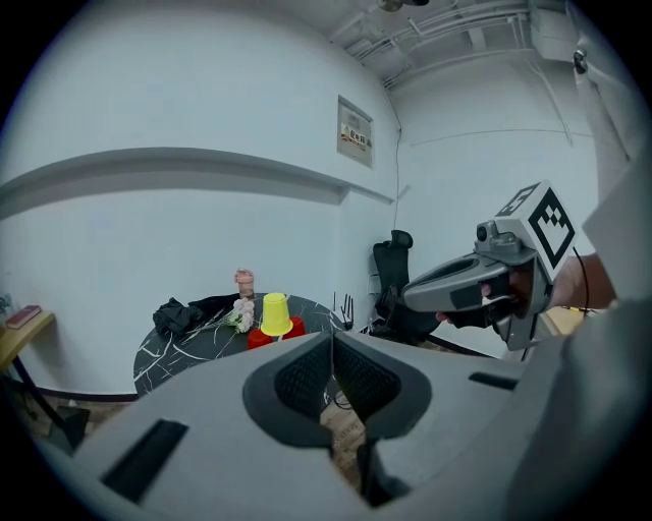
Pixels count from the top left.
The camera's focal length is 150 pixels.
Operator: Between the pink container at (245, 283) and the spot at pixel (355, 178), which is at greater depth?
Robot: the spot at pixel (355, 178)
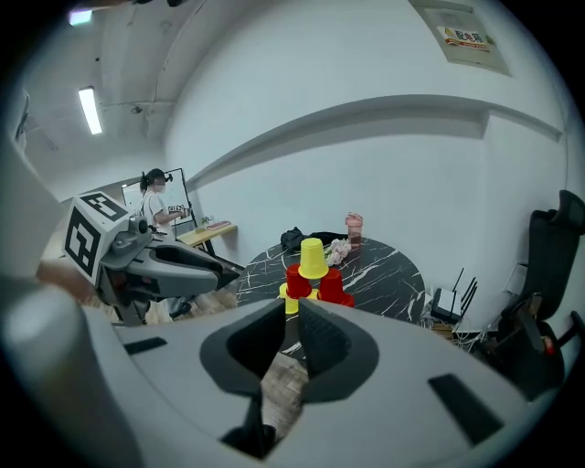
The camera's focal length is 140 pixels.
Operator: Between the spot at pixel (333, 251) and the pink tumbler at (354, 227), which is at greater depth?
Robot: the pink tumbler at (354, 227)
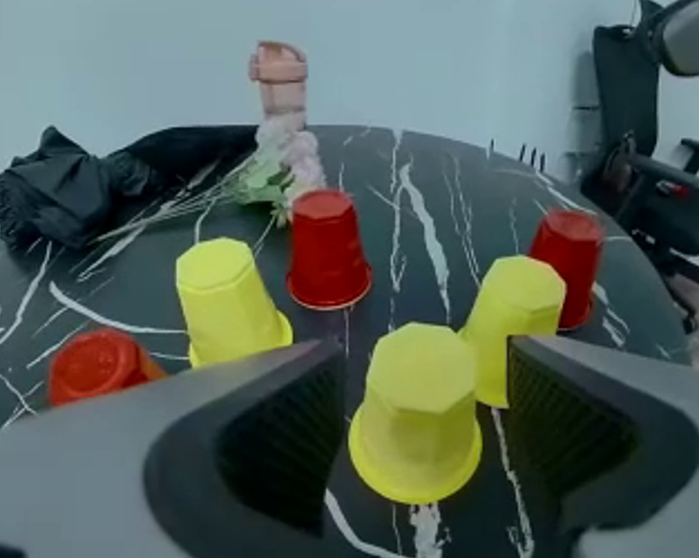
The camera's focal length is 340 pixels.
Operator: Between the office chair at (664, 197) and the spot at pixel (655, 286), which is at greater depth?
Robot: the office chair at (664, 197)
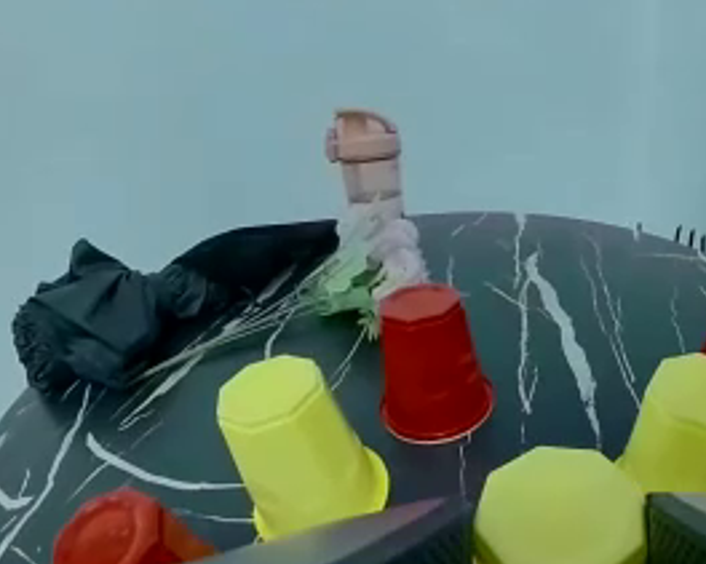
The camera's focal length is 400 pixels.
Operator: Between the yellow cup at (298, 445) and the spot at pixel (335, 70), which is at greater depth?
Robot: the spot at pixel (335, 70)
